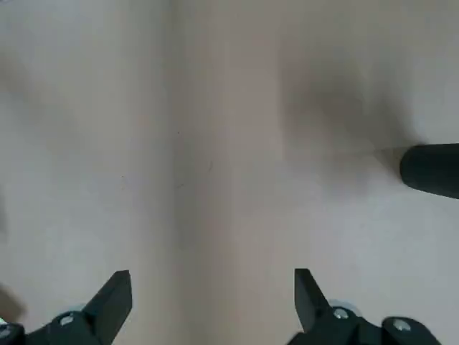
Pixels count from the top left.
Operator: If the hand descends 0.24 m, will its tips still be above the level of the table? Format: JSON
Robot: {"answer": true}
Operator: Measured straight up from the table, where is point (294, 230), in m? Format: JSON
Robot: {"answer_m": 0.000}
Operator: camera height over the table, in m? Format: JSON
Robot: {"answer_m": 0.591}
